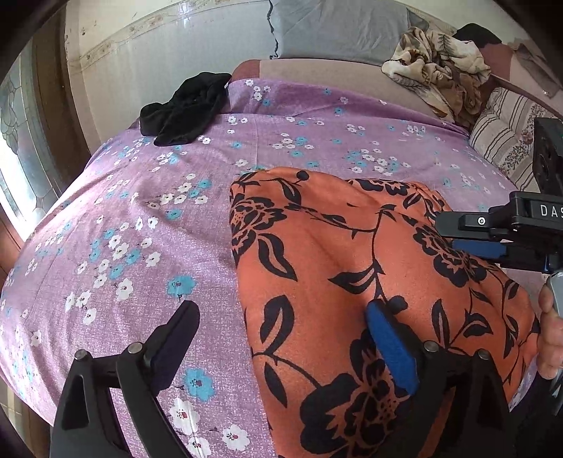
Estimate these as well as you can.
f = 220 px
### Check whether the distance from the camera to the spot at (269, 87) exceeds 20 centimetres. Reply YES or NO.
YES

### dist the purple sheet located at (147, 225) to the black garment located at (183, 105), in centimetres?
44.3 centimetres

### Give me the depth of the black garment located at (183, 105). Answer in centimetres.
46.6 centimetres

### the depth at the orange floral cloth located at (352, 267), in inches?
4.5 inches

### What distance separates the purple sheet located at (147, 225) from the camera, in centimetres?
22.7 centimetres

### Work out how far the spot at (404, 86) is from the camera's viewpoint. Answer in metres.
0.479 metres

